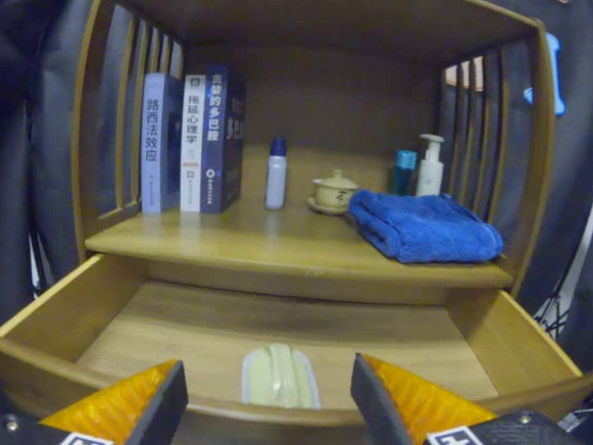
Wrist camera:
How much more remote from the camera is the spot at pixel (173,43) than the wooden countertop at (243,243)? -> 12.5 cm
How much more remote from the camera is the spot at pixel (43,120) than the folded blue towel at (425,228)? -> 16.3 cm
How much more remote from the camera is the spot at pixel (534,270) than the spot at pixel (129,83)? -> 43.1 cm
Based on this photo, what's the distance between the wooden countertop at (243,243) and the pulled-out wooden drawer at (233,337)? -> 13.2 cm
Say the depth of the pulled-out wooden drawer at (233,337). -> 37.8 cm
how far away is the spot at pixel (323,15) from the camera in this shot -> 41.7 cm
